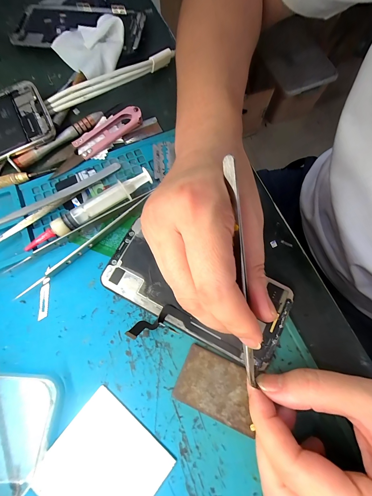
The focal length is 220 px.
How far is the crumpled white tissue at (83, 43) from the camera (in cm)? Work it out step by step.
Edges: (52, 49), (121, 19)
Real size ≈ 7.7 cm
Size in pixels = √((121 − 52)² + (49 − 19)²) = 75 px
Depth = focal length × real size ÷ size in pixels = 220 × 7.7 ÷ 75 = 22.6 cm
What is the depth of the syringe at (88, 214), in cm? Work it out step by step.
Edges: (25, 247), (150, 176)
Real size ≈ 11.8 cm
Size in pixels = √((150 − 25)² + (247 − 176)²) = 144 px
Depth = focal length × real size ÷ size in pixels = 220 × 11.8 ÷ 144 = 18.0 cm
